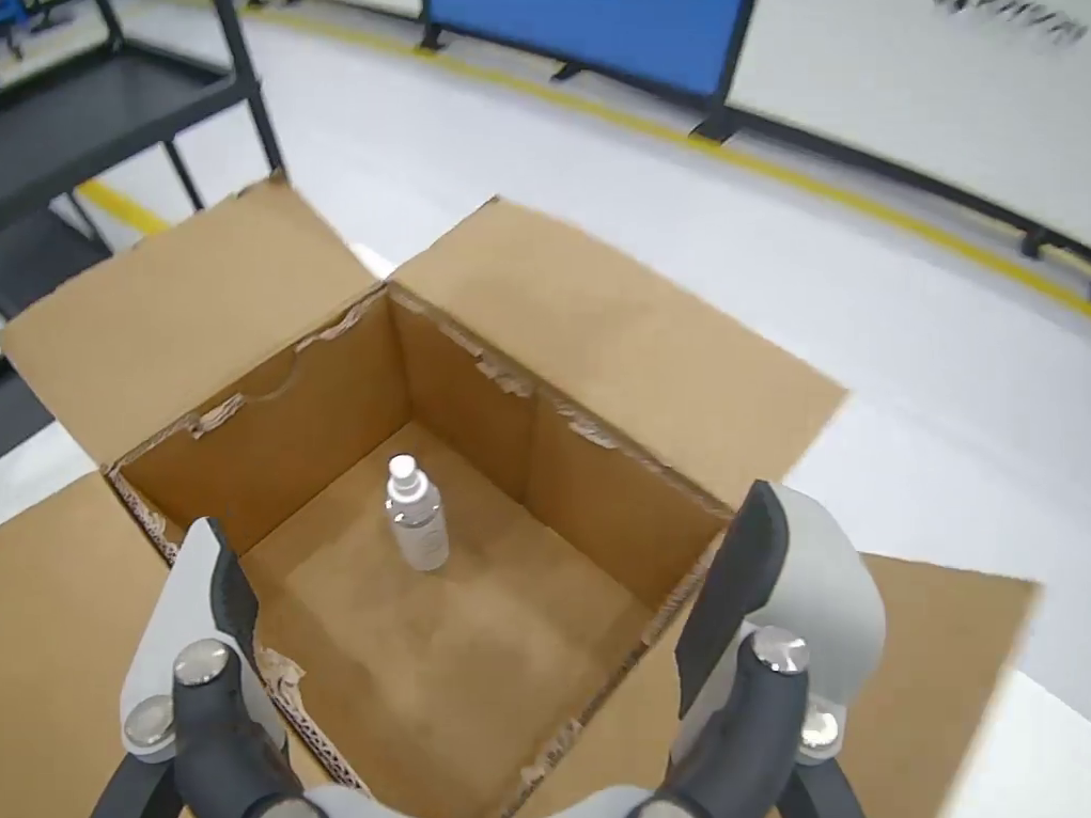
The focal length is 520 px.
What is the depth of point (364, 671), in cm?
38.2
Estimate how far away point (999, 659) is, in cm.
15.6
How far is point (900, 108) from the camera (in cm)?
156.4
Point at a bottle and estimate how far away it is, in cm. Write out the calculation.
Position in the image: (415, 510)
Opposite edges: (389, 519), (442, 506)
Apparent span = √((442 - 389)² + (519 - 506)²) = 55 px
Real span ≈ 3.6 cm
Distance from the camera = focal length · real span / apparent span = 520 · 3.6 / 55 = 34.0 cm
